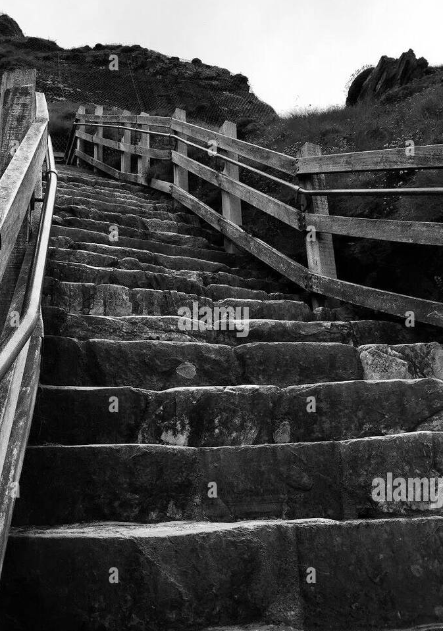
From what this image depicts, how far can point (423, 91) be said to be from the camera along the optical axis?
11.7 m

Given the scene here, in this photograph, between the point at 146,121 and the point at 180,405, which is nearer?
the point at 180,405

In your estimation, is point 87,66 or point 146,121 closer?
point 146,121

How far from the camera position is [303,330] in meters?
4.34

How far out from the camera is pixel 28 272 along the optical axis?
291 cm

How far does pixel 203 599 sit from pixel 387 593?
583 mm

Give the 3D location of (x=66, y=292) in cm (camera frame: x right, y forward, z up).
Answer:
(-104, 447, 15)

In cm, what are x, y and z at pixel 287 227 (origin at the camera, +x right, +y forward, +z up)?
(64, 655, 86)

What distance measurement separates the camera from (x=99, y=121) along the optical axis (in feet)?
40.1

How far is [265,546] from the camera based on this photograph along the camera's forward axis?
2.12 m

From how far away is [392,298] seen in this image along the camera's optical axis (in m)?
4.48

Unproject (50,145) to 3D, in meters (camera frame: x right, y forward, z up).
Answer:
(-1.31, 5.15, 1.30)

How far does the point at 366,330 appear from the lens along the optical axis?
4.43 metres

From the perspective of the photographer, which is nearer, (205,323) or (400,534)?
(400,534)

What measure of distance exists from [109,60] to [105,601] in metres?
28.1

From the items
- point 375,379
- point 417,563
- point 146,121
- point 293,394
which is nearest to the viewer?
point 417,563

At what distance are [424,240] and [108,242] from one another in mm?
3233

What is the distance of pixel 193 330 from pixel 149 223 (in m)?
3.54

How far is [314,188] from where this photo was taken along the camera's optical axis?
17.7 ft

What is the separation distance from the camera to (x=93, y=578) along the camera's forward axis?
6.54ft

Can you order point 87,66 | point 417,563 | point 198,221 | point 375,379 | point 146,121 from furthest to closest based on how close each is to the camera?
point 87,66
point 146,121
point 198,221
point 375,379
point 417,563

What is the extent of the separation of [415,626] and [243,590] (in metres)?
0.54

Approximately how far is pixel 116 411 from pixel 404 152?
261 centimetres
